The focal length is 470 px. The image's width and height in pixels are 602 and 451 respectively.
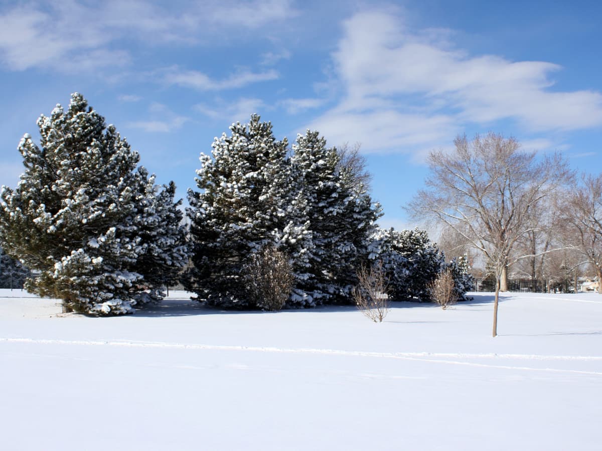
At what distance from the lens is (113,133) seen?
2112cm

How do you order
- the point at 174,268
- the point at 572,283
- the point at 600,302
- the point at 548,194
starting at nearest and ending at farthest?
the point at 174,268 → the point at 600,302 → the point at 548,194 → the point at 572,283

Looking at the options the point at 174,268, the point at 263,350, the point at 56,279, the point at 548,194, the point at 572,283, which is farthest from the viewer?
the point at 572,283

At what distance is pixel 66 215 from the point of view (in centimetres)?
1773

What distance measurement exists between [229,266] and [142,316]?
6024 millimetres

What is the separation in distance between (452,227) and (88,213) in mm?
26583

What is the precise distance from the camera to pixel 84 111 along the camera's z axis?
787 inches

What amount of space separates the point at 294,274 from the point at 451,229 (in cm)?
1873

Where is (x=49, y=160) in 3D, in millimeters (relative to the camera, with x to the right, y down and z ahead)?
(-10336, -2669, 19375)

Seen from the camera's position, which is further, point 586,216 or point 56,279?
point 586,216

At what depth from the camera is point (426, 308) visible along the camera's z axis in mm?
23422

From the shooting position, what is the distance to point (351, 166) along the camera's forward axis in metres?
39.9

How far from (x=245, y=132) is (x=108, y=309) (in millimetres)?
11620

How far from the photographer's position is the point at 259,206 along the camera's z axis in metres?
23.8

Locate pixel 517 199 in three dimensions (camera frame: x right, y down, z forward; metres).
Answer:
(16.17, -1.96, 35.16)

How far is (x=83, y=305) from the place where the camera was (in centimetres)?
1844

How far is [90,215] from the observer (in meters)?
18.1

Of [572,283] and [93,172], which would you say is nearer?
[93,172]

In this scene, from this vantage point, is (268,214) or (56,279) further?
(268,214)

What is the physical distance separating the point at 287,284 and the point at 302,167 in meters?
7.64

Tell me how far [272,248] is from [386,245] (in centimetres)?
799

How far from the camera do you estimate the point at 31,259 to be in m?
19.8

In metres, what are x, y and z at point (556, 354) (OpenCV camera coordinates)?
(5.21, 2.63, 9.61)
